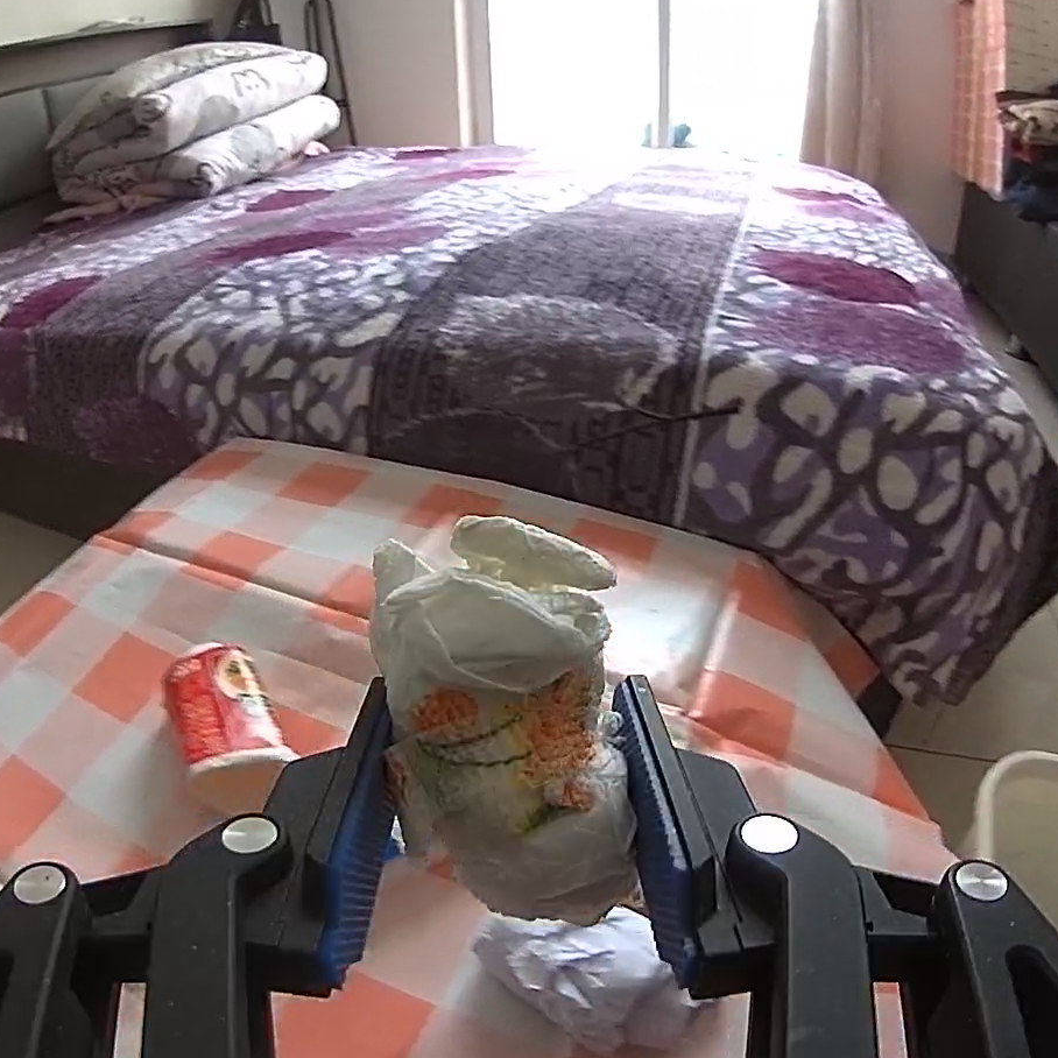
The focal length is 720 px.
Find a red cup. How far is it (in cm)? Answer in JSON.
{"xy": [224, 721], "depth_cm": 30.9}
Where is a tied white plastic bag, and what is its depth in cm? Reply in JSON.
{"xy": [505, 745], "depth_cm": 9.3}
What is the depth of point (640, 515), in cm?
52.4
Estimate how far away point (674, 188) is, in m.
1.124
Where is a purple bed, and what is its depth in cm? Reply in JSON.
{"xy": [524, 310], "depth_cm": 59.3}
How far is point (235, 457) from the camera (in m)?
0.591
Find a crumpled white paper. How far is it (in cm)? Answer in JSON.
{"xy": [595, 979], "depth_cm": 20.3}
